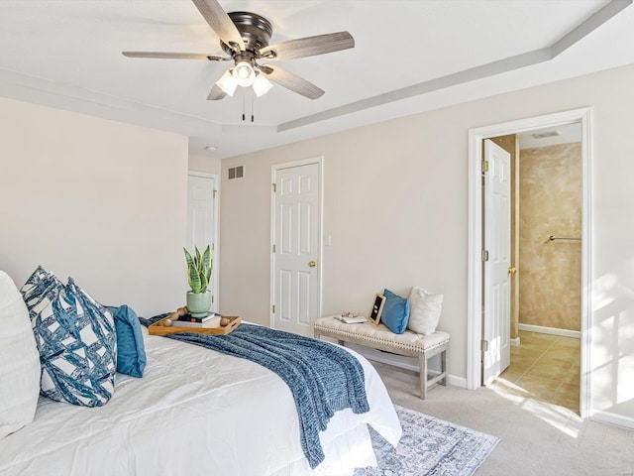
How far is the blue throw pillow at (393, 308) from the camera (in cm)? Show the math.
Endpoints: (397, 294), (394, 333)
Physical size ≈ 31.7 cm
Size in the image = √((397 - 394)² + (333 - 294)²) = 39 px
Focal length ≈ 390 px
Depth = focal length × physical size / size in the image = 390 × 31.7 / 39 = 317.0 cm
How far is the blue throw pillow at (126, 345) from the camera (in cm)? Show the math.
Endpoints: (121, 305), (134, 377)
Physical size ≈ 30.4 cm
Size in the image = √((134 - 121)² + (377 - 305)²) = 73 px
Depth = focal length × physical size / size in the image = 390 × 30.4 / 73 = 162.4 cm
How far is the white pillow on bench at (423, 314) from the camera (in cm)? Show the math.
Endpoints: (423, 289), (423, 335)
Physical size ≈ 37.6 cm
Size in the image = 335 - 289 = 46 px
Depth = focal length × physical size / size in the image = 390 × 37.6 / 46 = 318.8 cm
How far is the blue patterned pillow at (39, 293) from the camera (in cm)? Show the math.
Endpoints: (61, 281), (30, 319)
Physical size ≈ 18.4 cm
Size in the image = √((61 - 30)² + (319 - 281)²) = 49 px
Depth = focal length × physical size / size in the image = 390 × 18.4 / 49 = 146.4 cm
